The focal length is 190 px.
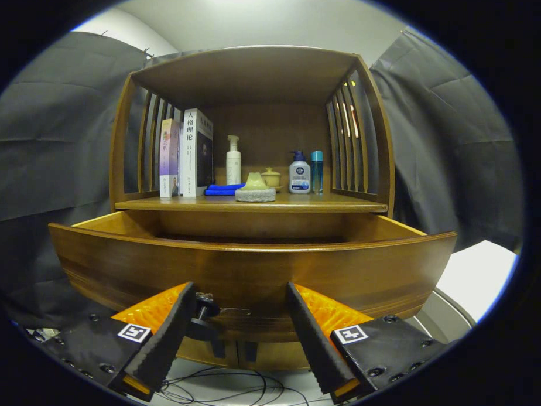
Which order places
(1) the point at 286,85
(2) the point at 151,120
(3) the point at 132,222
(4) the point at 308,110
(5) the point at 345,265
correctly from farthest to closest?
(4) the point at 308,110 > (1) the point at 286,85 > (2) the point at 151,120 > (3) the point at 132,222 > (5) the point at 345,265

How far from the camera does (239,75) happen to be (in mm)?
400

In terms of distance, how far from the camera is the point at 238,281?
0.140 meters

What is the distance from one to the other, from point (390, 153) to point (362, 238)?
193mm

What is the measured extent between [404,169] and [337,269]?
41.66 inches

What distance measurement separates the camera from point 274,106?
0.618 m

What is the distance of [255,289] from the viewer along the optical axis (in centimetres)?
14.1

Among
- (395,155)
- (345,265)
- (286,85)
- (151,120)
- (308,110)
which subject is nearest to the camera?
(345,265)

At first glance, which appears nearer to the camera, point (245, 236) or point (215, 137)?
point (245, 236)

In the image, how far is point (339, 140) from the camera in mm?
530

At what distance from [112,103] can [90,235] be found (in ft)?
3.668

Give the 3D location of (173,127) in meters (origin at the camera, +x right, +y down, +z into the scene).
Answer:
(-0.251, -0.237, 0.429)

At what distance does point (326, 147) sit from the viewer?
633mm

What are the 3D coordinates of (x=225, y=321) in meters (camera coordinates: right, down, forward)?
(-0.039, 0.130, 0.146)

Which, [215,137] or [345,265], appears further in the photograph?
[215,137]

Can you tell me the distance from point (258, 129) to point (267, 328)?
649 millimetres

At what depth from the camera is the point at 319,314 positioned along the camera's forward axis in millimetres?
94

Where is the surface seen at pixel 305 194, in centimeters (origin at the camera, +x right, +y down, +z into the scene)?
(9.8, -2.9, 53.3)

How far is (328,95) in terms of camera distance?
519mm

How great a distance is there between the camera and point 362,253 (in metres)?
0.140

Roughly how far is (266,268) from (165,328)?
8.9 cm

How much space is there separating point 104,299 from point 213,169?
1.866 ft

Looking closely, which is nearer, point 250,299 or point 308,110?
point 250,299
